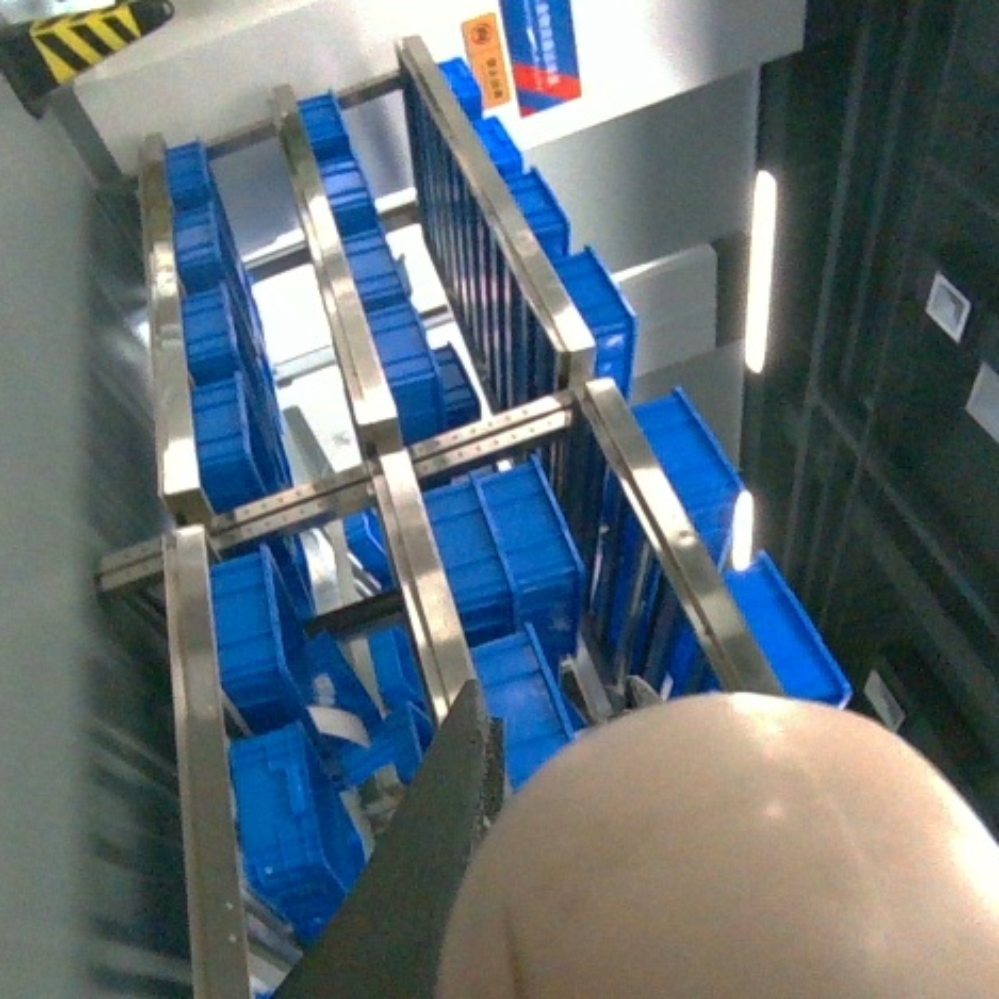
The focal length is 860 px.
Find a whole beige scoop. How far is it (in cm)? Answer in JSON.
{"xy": [727, 844], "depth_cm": 7.0}
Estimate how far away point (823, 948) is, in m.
0.06
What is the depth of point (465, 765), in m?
0.10
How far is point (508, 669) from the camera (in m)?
1.79
